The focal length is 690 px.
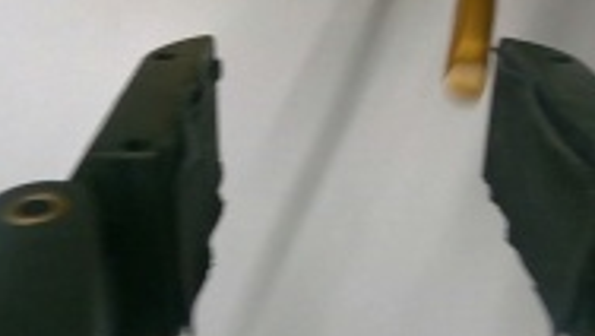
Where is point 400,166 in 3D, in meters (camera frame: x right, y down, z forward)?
(0.034, -0.001, 0.225)

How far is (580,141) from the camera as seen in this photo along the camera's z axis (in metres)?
0.081

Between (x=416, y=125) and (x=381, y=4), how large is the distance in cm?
4.8

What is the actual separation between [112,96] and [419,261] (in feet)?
0.402

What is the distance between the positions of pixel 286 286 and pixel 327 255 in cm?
1.6

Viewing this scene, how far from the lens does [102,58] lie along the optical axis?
0.254 metres

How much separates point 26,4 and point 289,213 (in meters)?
0.136

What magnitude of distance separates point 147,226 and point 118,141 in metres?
0.011

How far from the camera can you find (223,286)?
222mm

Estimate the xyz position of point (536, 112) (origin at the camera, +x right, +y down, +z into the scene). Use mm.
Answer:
(32, -7, 91)

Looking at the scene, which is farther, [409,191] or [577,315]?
[409,191]

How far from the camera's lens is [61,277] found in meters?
0.068

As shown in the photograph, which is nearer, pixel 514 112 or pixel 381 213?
pixel 514 112

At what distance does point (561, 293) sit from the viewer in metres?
0.085

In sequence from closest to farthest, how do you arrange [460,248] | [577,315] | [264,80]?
[577,315] → [460,248] → [264,80]

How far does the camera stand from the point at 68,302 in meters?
0.065

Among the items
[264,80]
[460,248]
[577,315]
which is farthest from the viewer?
[264,80]

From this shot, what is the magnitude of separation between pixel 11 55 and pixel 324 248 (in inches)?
5.56

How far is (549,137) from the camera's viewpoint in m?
0.087

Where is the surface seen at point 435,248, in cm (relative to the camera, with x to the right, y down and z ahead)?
(4.3, 2.5, 21.6)

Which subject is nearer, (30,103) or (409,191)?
(409,191)

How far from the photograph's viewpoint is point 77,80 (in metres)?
0.252

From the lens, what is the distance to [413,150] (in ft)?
0.742
